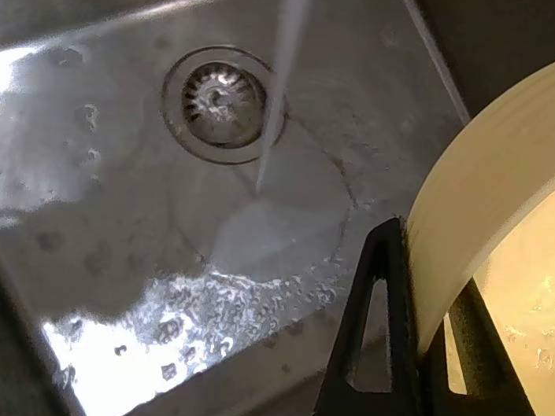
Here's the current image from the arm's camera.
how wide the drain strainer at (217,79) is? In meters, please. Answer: 0.096 m
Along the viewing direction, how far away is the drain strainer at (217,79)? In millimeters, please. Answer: 499 mm
